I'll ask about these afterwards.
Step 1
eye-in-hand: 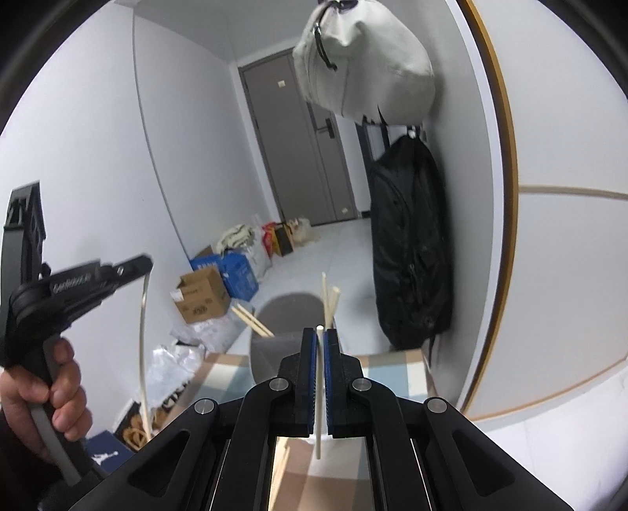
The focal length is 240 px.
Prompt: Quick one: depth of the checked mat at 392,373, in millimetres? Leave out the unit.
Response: 348

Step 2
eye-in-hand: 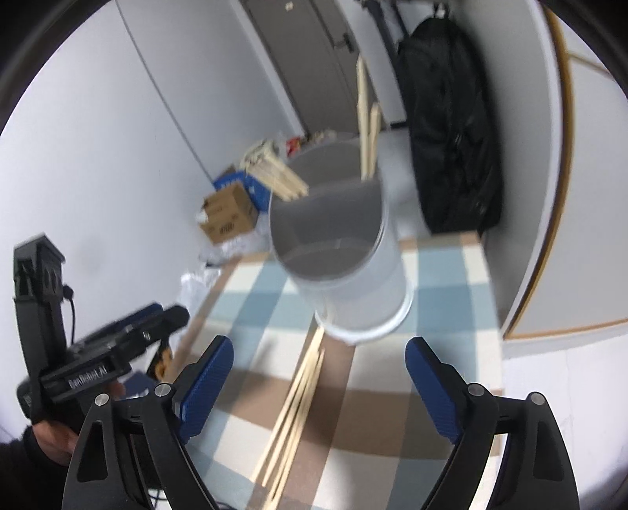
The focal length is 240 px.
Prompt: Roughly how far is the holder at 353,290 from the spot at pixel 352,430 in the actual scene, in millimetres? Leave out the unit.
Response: 130

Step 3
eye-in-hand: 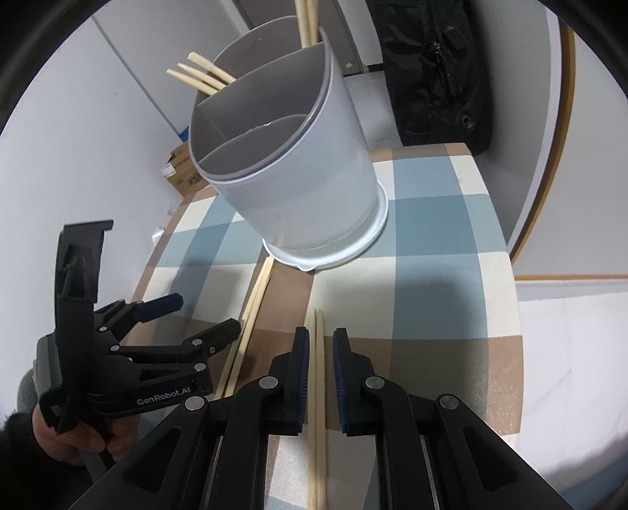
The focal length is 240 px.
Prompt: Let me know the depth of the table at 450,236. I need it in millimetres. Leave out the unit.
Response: 166

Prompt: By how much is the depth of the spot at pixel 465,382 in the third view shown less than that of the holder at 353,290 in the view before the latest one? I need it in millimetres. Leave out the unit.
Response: 78

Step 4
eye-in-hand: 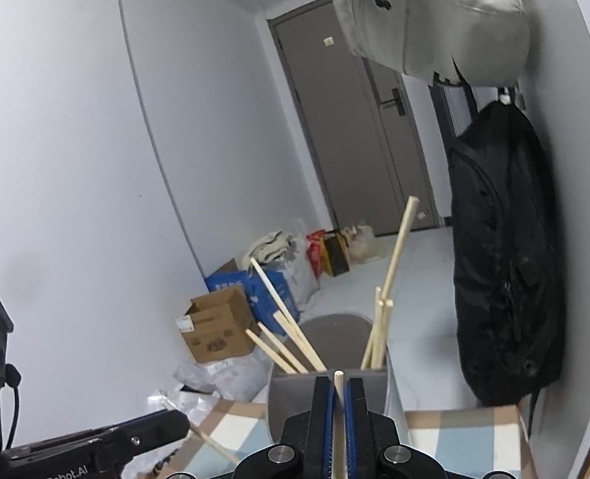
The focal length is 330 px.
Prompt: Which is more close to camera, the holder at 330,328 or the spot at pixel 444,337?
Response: holder at 330,328

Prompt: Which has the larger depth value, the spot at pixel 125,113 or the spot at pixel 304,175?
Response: spot at pixel 304,175

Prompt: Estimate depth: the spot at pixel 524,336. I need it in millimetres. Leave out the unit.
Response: 348

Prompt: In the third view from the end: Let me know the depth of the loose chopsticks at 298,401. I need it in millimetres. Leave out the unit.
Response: 223

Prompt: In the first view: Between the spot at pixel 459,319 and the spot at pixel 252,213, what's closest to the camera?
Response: spot at pixel 459,319

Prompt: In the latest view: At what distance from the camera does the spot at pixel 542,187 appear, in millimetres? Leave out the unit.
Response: 326

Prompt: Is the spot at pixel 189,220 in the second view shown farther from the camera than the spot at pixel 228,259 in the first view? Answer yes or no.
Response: No

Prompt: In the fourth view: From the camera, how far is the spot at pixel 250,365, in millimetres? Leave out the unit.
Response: 1175

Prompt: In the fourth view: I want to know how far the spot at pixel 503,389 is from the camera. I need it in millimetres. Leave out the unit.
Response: 370

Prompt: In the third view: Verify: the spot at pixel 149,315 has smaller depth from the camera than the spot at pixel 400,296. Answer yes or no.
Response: No

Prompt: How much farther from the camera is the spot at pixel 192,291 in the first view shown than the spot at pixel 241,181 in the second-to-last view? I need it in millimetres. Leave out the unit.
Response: 990

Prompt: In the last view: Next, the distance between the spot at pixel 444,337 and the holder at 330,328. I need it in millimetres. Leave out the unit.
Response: 1007

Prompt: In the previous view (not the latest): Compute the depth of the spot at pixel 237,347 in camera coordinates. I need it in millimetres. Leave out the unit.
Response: 181

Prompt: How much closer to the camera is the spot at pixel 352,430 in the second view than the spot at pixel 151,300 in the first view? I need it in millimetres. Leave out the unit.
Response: 839

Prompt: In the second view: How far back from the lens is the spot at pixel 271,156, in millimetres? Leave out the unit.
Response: 215

